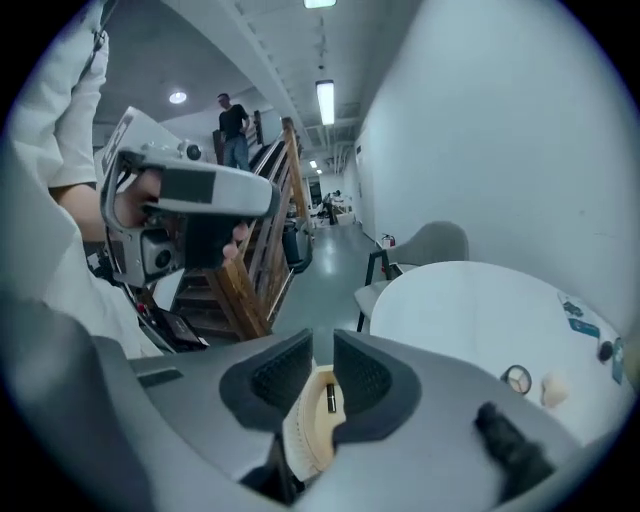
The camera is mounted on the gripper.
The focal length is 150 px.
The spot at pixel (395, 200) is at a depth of 5.0 ft.
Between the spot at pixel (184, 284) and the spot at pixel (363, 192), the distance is 11.1 ft.
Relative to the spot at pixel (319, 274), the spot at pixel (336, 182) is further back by 7.0 ft.
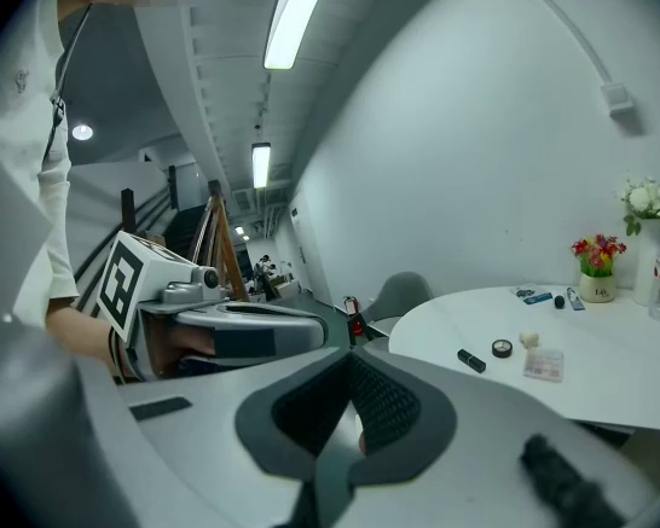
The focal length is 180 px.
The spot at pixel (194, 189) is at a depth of 12.1 ft.
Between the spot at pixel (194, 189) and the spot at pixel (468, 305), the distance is 17.2 ft.
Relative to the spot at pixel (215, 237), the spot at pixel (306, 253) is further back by 4.8 ft.
